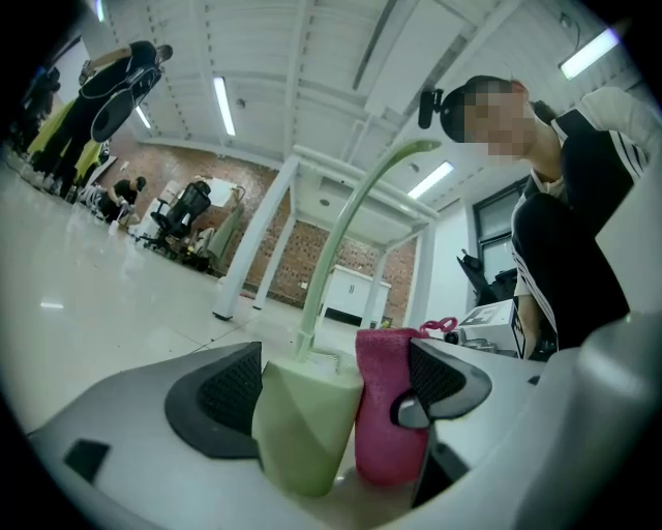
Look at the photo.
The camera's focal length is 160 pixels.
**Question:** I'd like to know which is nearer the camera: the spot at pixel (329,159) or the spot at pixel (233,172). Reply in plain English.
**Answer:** Weighing the spot at pixel (329,159) against the spot at pixel (233,172) for camera distance, the nearer is the spot at pixel (329,159).

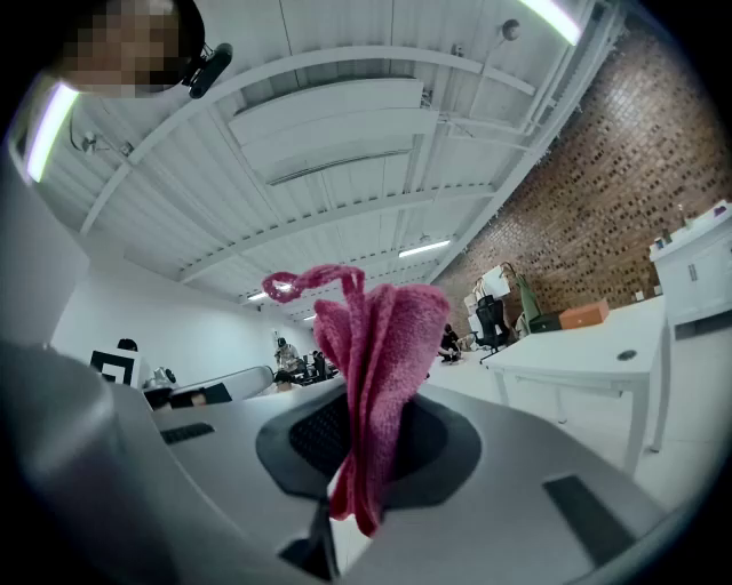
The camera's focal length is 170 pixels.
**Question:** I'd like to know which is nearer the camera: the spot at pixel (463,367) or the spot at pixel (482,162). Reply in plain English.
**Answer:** Weighing the spot at pixel (463,367) against the spot at pixel (482,162) for camera distance, the nearer is the spot at pixel (482,162).

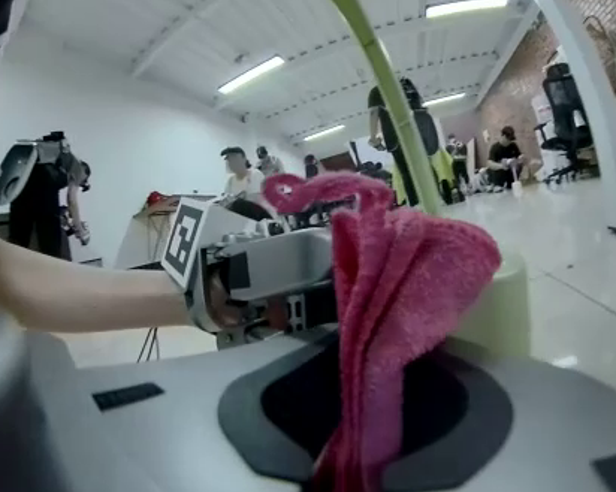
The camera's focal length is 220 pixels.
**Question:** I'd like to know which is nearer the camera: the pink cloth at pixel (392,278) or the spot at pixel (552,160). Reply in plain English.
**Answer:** Weighing the pink cloth at pixel (392,278) against the spot at pixel (552,160) for camera distance, the nearer is the pink cloth at pixel (392,278).

